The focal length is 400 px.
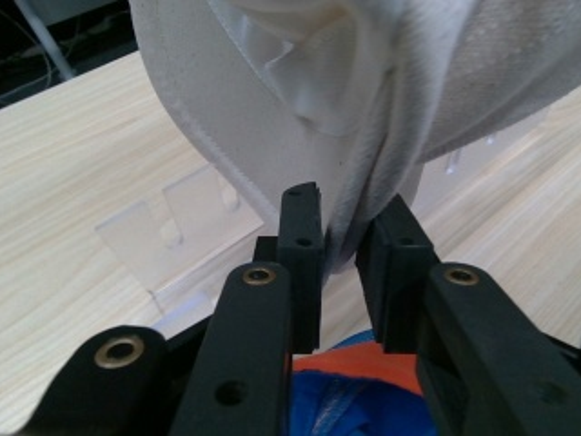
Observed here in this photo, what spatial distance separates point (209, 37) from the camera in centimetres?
14.3

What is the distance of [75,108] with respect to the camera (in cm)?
37.6

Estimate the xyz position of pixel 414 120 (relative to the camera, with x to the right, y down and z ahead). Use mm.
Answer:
(23, -18, 72)

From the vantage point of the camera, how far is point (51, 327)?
0.234 metres

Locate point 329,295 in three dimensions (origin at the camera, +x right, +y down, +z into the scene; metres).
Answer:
(0.023, 0.044, 0.226)

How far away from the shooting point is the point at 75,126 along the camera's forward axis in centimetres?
35.7

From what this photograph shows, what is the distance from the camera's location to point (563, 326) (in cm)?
19.9

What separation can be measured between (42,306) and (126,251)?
8.3 centimetres

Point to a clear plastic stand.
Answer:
(142,240)

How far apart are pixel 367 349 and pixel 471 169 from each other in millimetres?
176

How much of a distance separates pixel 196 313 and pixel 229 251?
0.043 meters

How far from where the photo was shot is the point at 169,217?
8.52 inches

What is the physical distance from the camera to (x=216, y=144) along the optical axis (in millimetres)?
161

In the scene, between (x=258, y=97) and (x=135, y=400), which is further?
(x=258, y=97)

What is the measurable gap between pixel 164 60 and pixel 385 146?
10.0 cm

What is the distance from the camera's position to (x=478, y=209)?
0.827 feet

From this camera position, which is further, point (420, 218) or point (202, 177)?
point (420, 218)
